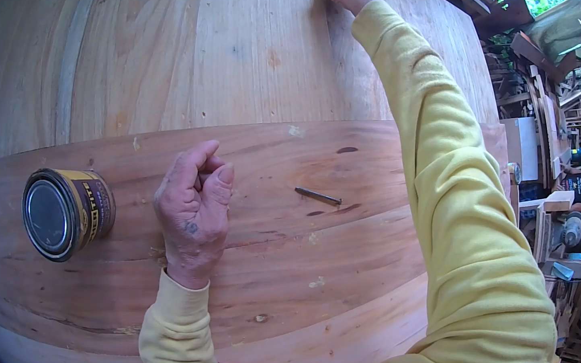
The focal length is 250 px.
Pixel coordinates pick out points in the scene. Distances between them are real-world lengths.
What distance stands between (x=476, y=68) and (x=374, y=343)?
78.4 centimetres

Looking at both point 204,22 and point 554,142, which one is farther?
point 554,142

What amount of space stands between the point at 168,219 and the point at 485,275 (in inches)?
10.56

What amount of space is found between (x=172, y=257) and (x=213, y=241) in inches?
2.03

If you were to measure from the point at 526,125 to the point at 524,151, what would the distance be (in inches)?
9.63

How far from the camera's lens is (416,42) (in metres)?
0.232

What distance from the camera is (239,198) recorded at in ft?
1.015

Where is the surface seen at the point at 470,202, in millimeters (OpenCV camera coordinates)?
(147, 21, 164)

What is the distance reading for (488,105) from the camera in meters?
0.540

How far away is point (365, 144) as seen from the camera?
37.5 centimetres

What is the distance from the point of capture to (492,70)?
1574 millimetres

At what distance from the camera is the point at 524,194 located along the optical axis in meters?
1.695

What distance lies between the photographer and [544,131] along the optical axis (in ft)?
3.852

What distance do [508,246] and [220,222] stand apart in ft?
0.837

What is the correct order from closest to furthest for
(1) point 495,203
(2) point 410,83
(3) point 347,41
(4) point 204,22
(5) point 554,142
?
1. (1) point 495,203
2. (2) point 410,83
3. (4) point 204,22
4. (3) point 347,41
5. (5) point 554,142

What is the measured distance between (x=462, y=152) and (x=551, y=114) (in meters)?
2.315

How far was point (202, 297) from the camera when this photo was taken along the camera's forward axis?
0.801ft

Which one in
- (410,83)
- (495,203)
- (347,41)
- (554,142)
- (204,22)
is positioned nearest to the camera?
(495,203)

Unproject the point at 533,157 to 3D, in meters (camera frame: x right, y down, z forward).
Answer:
(2.170, -0.156, 1.412)

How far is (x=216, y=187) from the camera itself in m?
0.233

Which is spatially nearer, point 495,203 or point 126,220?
point 495,203

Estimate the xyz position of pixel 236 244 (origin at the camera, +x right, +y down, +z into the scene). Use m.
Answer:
(-0.071, 0.081, 0.308)
